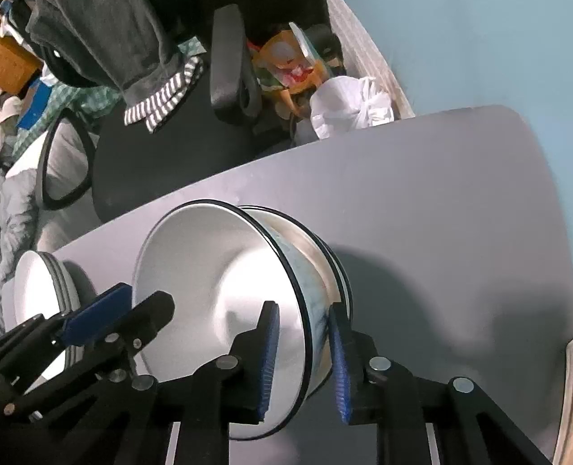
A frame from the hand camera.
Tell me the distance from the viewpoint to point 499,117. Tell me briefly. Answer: 178 millimetres.
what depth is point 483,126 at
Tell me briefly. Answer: Maybe 182 millimetres.
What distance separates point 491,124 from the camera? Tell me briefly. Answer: Roughly 180 millimetres.
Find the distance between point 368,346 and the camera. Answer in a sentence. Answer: That's 89 millimetres.
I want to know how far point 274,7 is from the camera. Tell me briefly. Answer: About 690 millimetres.
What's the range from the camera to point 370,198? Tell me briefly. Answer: Estimated at 202 millimetres.
